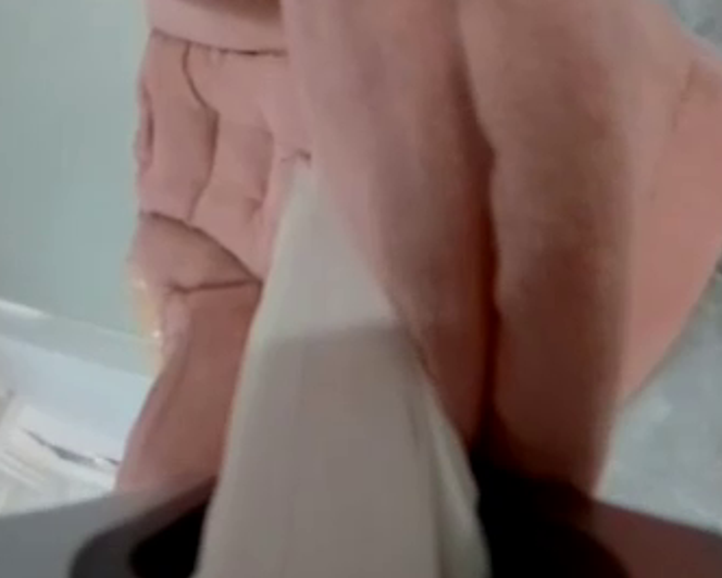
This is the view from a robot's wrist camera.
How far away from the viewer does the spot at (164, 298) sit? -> Approximately 20.8 in.
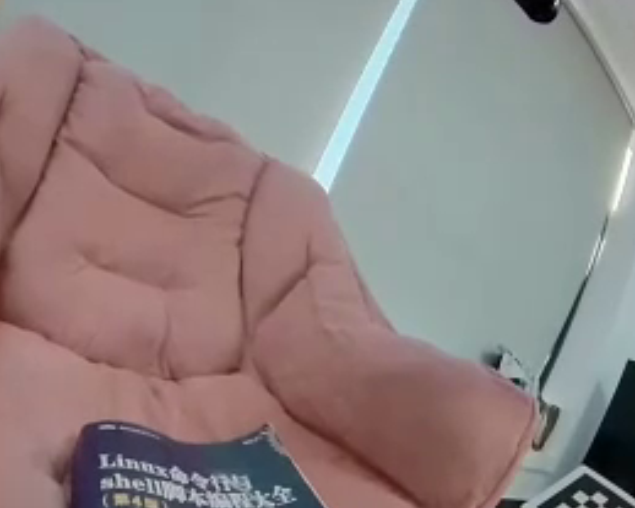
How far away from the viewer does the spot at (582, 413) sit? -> Approximately 64.6 in.
